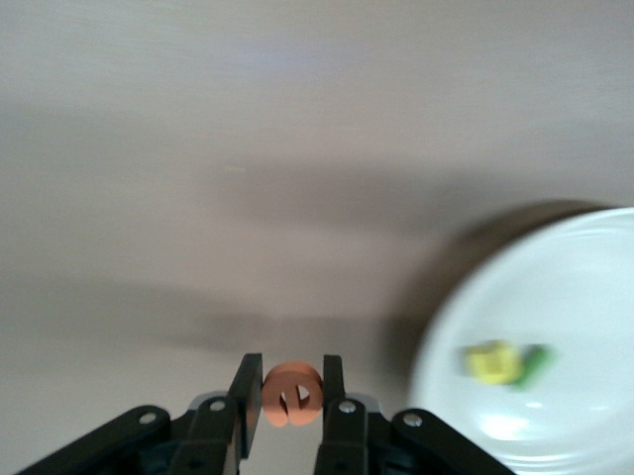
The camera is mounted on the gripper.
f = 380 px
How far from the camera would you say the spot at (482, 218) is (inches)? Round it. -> That's 8 in.
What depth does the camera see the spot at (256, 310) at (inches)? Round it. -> Somewhere near 8 in.
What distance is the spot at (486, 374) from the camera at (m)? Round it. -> Estimated at 0.22 m.
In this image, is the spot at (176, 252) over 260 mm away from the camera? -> no
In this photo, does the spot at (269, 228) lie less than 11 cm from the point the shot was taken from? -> no
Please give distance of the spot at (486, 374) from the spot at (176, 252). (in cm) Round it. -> It comes to 19 cm.
